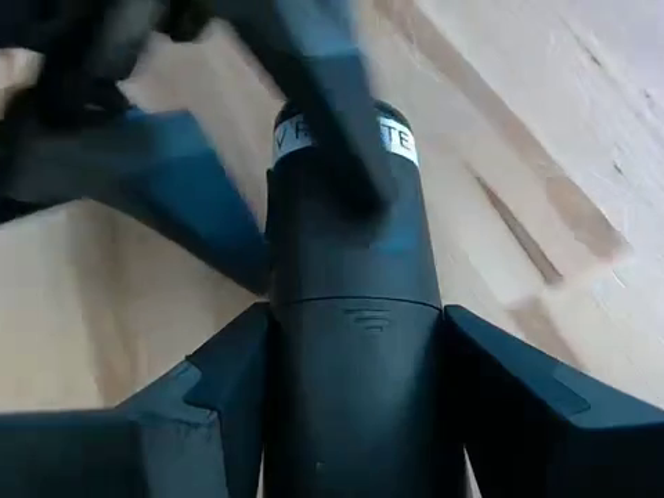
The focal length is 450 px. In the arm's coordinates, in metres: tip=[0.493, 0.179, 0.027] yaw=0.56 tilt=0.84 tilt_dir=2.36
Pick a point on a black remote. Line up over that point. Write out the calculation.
Black remote: at (353, 263)
Spot straight below the gripper: (370, 327)
Gap right in the picture ≈ 0.000 m
Gap up in the picture ≈ 0.008 m
Picture right, in the arm's axes = (cos(yaw), sin(yaw)) = (cos(0.56), sin(0.56)) = (0.847, 0.531)
Picture up, in the arm's axes = (-sin(yaw), cos(yaw)) = (-0.531, 0.847)
Move = gap right · picture right + gap up · picture up = 0.000 · (0.847, 0.531) + 0.008 · (-0.531, 0.847) = (-0.004, 0.007) m
Goal = tip + move = (0.493, 0.179) + (-0.004, 0.007) = (0.489, 0.186) m
Length of the move = √((-0.004)² + 0.007²) = 0.008 m
Lined up already (within 0.02 m)? 0.008 < 0.02, so yes
